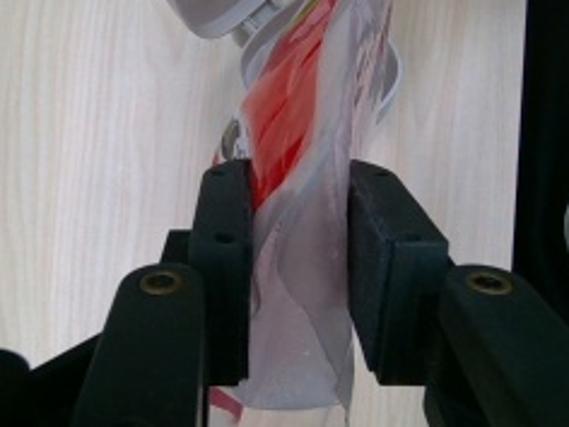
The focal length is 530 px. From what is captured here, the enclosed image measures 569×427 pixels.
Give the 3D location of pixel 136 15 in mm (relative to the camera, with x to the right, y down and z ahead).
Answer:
(-112, -149, 386)

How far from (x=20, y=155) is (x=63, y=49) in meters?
0.09

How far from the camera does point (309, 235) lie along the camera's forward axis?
100mm

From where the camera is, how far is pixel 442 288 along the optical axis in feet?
0.26

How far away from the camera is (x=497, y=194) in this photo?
355 mm

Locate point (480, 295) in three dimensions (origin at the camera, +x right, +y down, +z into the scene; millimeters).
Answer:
(28, 12, 75)

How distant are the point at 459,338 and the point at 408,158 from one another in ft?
0.98

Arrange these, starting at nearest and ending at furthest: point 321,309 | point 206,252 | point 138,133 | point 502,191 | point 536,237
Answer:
point 206,252, point 321,309, point 502,191, point 138,133, point 536,237

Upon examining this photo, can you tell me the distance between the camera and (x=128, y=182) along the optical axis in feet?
1.24

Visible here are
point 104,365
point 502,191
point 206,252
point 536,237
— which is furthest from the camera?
point 536,237

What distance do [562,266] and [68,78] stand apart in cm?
40.5

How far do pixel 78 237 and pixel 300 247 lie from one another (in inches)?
12.54

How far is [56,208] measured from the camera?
38.1cm

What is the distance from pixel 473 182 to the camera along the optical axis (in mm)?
357

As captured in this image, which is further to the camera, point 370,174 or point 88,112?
point 88,112

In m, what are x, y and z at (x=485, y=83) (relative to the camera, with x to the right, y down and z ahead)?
(0.136, -0.089, 0.360)

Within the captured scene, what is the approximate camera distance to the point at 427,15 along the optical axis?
367 millimetres

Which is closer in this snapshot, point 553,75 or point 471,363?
point 471,363

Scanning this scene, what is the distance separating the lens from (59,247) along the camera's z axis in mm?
379

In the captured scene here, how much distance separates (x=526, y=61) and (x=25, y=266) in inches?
16.73

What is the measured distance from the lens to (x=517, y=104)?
1.173 ft

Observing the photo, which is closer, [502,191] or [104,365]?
[104,365]
